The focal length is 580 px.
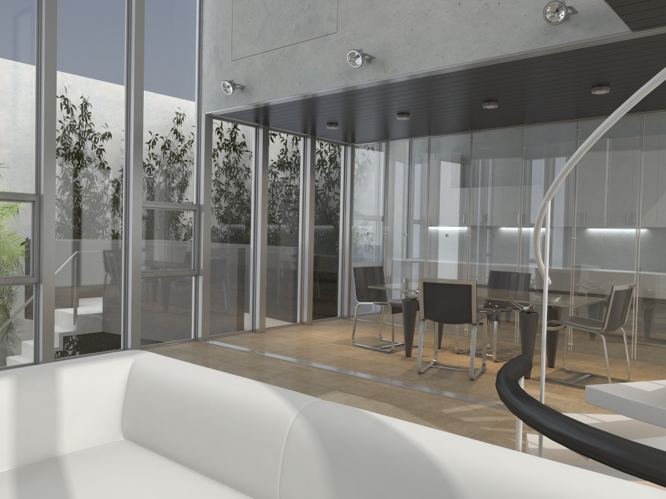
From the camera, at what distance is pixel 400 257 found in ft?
27.2

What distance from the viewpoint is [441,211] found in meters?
7.86

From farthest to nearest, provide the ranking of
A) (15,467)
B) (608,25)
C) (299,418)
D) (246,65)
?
1. (246,65)
2. (608,25)
3. (15,467)
4. (299,418)

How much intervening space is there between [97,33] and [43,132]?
1.24 metres

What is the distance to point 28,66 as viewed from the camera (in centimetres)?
535

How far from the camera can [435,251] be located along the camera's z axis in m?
7.93

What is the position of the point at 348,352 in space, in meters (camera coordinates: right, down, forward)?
(0.17, 1.14, 6.40)

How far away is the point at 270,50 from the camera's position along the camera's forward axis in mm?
6030

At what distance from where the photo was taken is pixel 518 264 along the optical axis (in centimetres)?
718

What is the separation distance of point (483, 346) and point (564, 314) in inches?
61.8

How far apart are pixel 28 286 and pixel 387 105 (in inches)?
157

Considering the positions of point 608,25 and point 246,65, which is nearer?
point 608,25

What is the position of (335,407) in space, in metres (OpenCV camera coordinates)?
(0.01, 0.55, 2.00)

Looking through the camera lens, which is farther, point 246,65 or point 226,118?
point 226,118

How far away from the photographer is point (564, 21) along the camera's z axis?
13.4ft

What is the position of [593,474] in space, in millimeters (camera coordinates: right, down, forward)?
(666, 576, 1475)

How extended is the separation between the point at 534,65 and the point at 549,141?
8.21 ft

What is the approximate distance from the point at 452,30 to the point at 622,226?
3220 millimetres

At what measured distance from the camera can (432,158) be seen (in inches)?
314

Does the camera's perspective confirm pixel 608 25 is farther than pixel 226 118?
No

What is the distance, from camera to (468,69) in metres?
4.75

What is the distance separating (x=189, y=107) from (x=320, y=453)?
18.4ft

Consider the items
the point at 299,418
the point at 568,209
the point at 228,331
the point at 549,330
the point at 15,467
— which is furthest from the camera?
the point at 228,331
